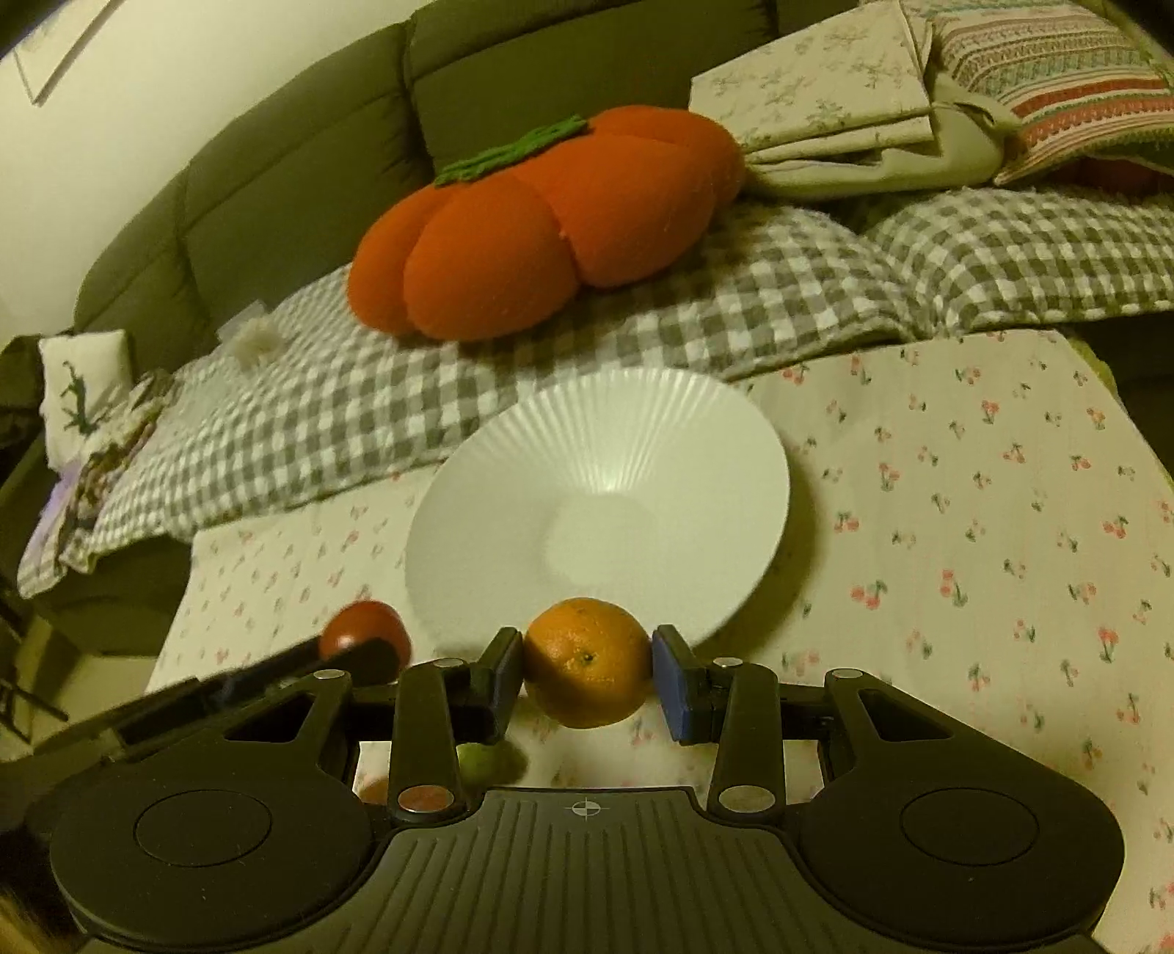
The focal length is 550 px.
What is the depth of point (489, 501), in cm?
32.9
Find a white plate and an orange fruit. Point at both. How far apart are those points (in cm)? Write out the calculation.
White plate: pixel (637, 488), depth ≈ 31.7 cm
Orange fruit: pixel (585, 654), depth ≈ 12.5 cm
Difference in the image plane ≈ 5.4 cm
Depth difference = 31.7 - 12.5 = 19.2 cm
Distance = √(difference in the image plane² + depth difference²) = √(5.4² + 19.2²) = 19.9 cm
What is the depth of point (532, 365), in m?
0.385
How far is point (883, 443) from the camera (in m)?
0.284
